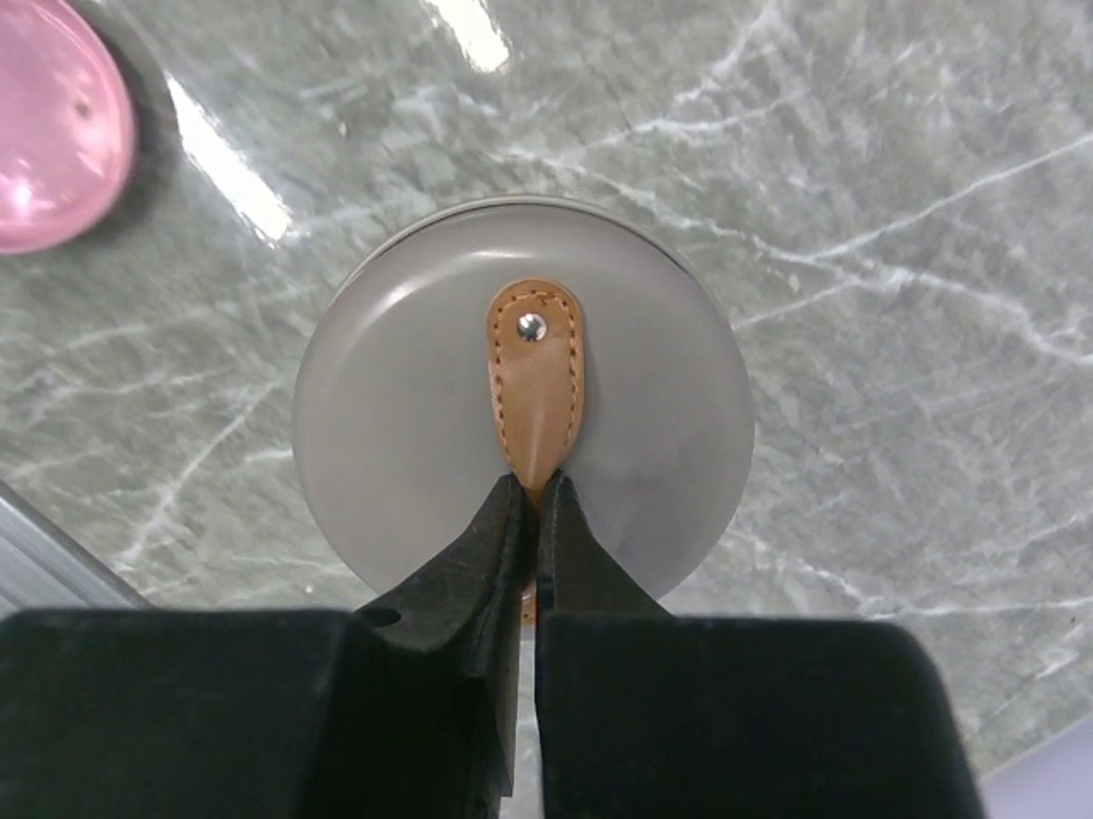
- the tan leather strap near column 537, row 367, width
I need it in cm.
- 1.8 cm
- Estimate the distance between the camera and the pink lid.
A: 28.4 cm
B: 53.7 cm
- A
